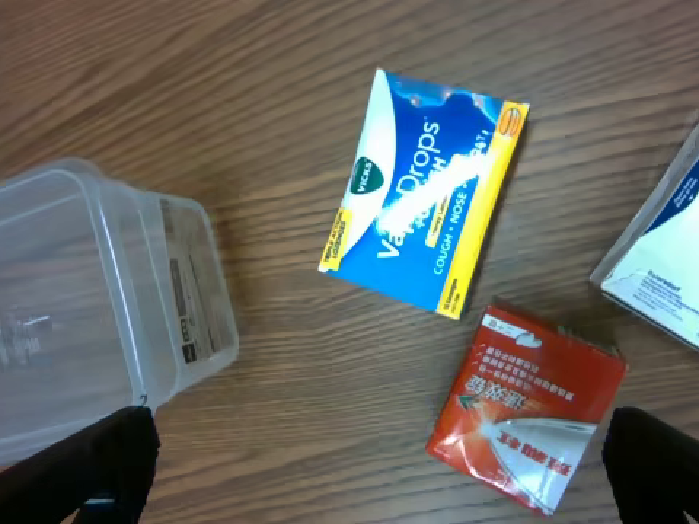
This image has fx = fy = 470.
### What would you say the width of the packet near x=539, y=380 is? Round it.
around 0.07 m

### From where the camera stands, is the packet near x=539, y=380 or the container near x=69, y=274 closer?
the packet

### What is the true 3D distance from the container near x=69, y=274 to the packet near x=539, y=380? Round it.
around 0.33 m

